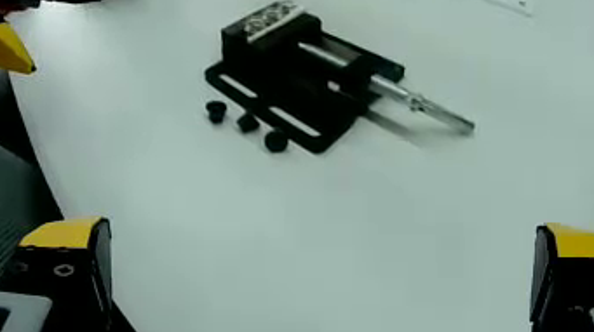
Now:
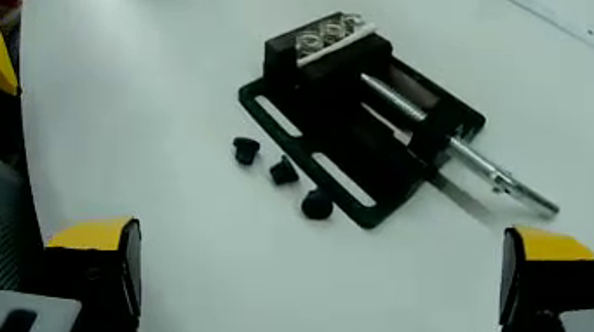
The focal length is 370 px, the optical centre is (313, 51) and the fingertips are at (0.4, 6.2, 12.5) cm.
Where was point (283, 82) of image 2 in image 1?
[238, 60]
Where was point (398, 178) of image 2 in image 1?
[337, 116]
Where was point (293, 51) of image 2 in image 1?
[243, 32]
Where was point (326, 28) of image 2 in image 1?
[267, 13]
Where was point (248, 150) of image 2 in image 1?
[218, 110]
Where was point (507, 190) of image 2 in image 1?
[422, 108]
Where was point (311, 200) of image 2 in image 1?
[271, 136]
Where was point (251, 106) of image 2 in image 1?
[216, 82]
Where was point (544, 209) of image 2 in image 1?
[462, 126]
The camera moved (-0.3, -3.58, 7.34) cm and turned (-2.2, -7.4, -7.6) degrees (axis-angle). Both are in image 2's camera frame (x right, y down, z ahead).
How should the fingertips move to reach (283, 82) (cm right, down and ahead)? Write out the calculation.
In image 1: (238, 60)
Lens distortion: small
Corrected for the turn = (238, 60) rotated by (2.2, 7.4, 7.6) degrees = (287, 39)
Parallax in y = 39 - 82 = -43 px
Pixels from centre = 39 - 51 = -12 px
Depth = (focal length × move down - pixels from centre × move ahead) / parallax = (370 × (-3.58) - (-12) × 7.34) / (-43) = (-1324.6 - (-88.08)) / (-43) = -1236.52 / (-43) = 28.8 cm
Right of the camera = (x - centre x) × depth / focal length = (283 - 313) × 28.8 / 370 = -2.3 cm
Down from the camera = (y - centre y) × depth / focal length = (82 - 51) × 28.8 / 370 = 2.4 cm
From the fingertips = (right, down, depth) - fingertips = (-2.3, 2.4, 28.8) - (0.4, 6.2, 12.5) = (-2.7, -3.8, 16.3) cm
Would the fingertips close on that exact spot? no
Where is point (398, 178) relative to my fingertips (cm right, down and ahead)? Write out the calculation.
In image 1: (337, 116)
Lens distortion: too large to triangulate
Depth ≈ 20.8 cm
Right of the camera ≈ 5.1 cm
Down from the camera ≈ 7.5 cm
From the fingertips = (right, down, depth) - fingertips = (5.1, 7.5, 20.8) - (0.4, 6.2, 12.5) = (4.7, 1.3, 8.3) cm
Would the fingertips close on that exact spot? no
